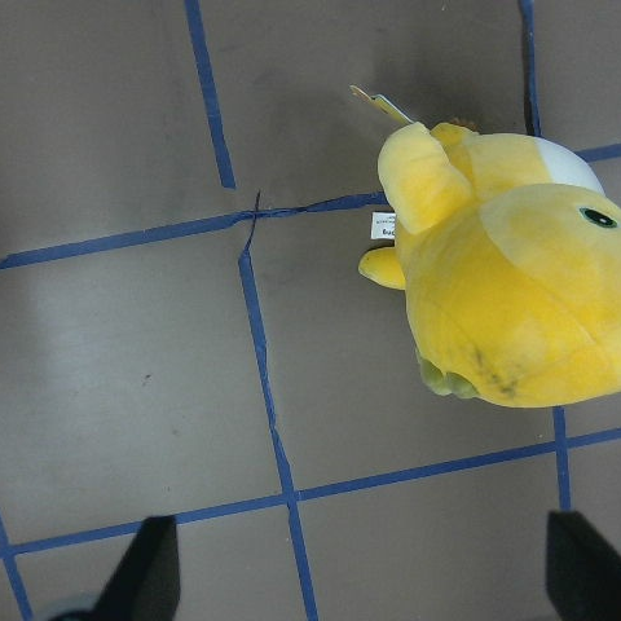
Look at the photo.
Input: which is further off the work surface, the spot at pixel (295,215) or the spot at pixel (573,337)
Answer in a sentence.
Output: It's the spot at pixel (573,337).
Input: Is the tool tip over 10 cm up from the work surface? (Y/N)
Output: Y.
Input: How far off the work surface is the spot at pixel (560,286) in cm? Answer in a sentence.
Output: Its height is 21.6 cm.
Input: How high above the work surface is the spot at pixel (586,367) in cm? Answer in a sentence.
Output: Its height is 22.2 cm.
